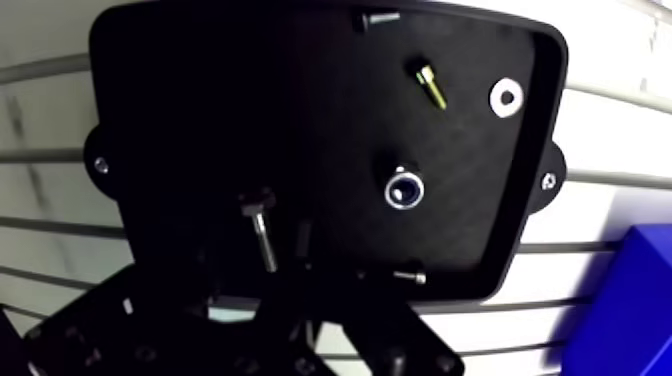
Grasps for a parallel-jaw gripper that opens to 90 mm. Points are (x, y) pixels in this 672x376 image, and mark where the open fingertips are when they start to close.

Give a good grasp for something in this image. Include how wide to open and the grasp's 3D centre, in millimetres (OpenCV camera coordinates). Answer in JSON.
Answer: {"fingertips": [[368, 59], [482, 108]], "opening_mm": 55, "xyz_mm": [40, -47, 151]}

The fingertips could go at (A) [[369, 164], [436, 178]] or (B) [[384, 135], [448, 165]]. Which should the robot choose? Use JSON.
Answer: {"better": "A", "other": "slips"}

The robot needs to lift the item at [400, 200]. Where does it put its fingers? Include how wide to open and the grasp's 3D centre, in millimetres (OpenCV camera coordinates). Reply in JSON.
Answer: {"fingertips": [[359, 192], [444, 162]], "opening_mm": 41, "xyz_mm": [32, -9, 172]}

